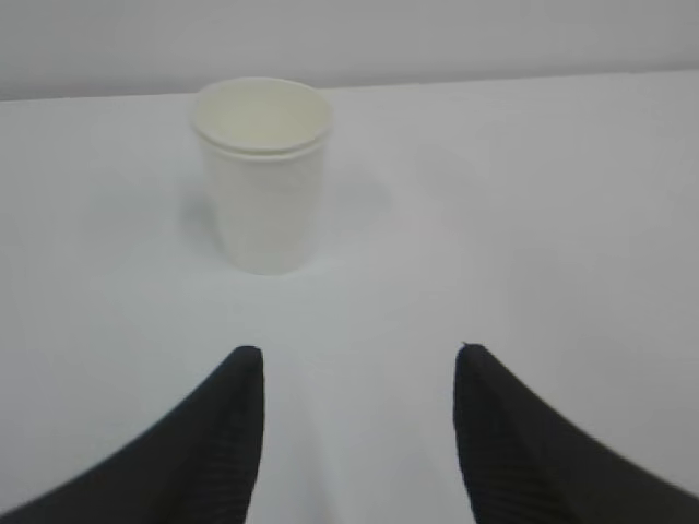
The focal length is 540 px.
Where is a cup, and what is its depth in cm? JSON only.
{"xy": [260, 128], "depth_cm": 28.1}
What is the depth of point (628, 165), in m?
0.434
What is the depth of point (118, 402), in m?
0.232
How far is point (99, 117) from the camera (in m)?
0.413
